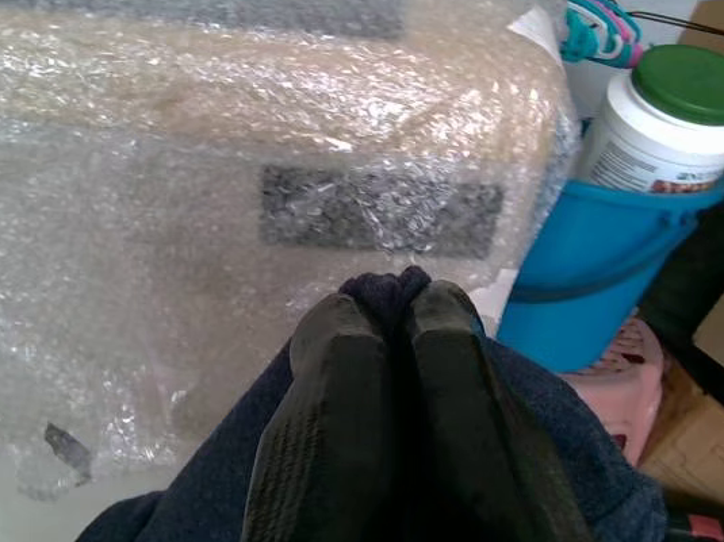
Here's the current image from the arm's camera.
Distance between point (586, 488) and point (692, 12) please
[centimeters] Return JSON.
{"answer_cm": 92}
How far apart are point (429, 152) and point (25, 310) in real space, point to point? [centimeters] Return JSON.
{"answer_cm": 27}
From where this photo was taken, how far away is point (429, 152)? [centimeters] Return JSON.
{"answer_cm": 31}
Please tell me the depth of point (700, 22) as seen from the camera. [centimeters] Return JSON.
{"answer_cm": 79}
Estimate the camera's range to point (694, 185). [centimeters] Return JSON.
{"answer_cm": 55}
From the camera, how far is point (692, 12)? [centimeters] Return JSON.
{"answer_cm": 80}
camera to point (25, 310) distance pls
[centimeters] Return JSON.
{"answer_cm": 33}
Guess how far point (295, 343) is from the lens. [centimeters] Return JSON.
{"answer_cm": 9}
